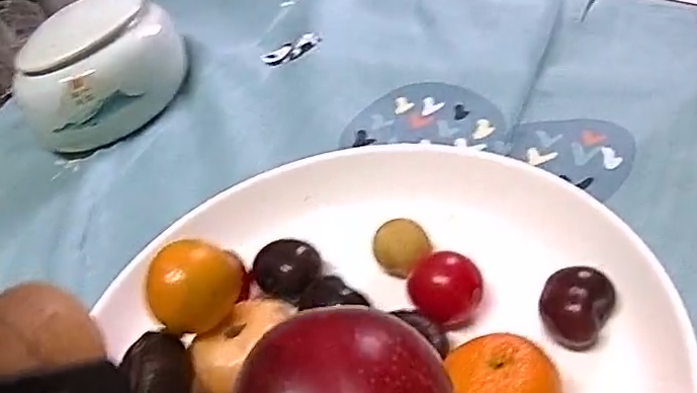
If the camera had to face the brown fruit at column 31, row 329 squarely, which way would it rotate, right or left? left
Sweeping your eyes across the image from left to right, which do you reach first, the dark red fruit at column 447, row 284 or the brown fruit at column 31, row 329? the brown fruit
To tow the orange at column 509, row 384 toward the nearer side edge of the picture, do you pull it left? no
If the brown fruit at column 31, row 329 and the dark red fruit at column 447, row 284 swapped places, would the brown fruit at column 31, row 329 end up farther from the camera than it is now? yes
